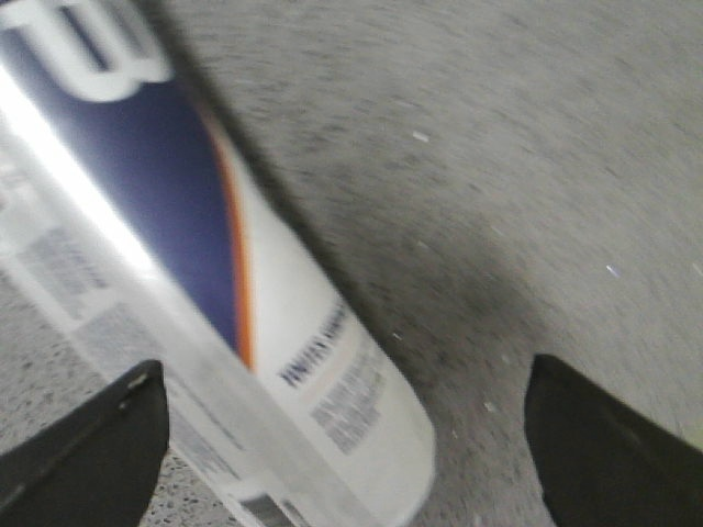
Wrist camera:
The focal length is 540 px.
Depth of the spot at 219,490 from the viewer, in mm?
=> 171 millimetres
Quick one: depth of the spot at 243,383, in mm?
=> 152 millimetres
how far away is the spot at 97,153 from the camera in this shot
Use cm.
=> 13.4 centimetres
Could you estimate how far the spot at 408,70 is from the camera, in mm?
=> 228 millimetres
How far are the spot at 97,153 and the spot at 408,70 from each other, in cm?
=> 13.8 centimetres
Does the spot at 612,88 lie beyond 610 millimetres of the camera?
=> no
